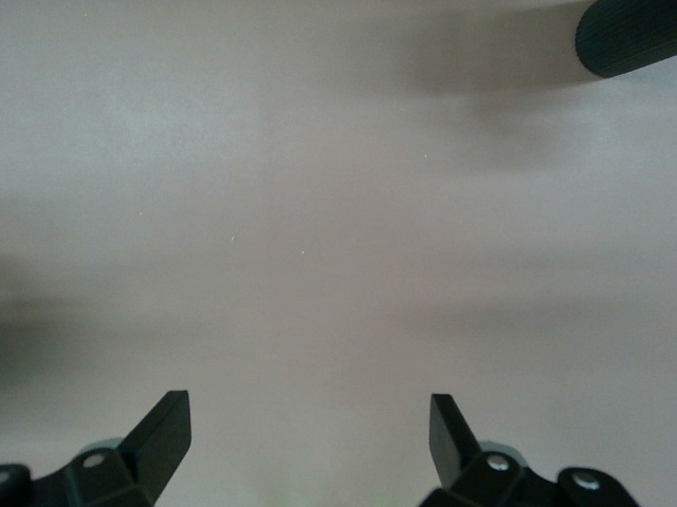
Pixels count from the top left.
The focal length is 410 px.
Is it the spot at (284, 425) or the spot at (220, 32) that's closer to the camera?
Should be the spot at (220, 32).
What's the spatial distance between the spot at (561, 45) and the spot at (284, 425)?
Just about 63.7 centimeters.
Report the point-to-point distance between the spot at (368, 246) and the spot at (55, 254).
Approximately 44.1 centimeters.
what depth is the spot at (116, 329) at
Approximately 59.3 centimeters.
Estimate the distance between the camera and the spot at (368, 246).
55.7 centimeters or so.
depth from camera for the spot at (55, 254)
Looks like 57.2 centimeters.
Depth estimate for the spot at (561, 45), please.
The spot at (561, 45) sits about 49.8 centimeters away.
